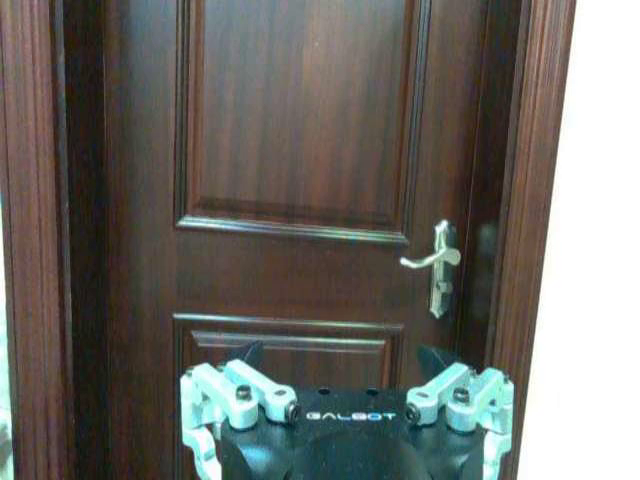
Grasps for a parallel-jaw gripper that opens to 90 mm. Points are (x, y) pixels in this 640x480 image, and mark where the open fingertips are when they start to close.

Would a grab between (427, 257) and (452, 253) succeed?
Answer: No

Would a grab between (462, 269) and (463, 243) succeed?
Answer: No

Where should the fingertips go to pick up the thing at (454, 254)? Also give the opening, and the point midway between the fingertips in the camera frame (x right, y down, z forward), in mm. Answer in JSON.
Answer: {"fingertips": [[425, 245], [430, 267]], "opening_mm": 33, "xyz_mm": [199, 17, 624]}

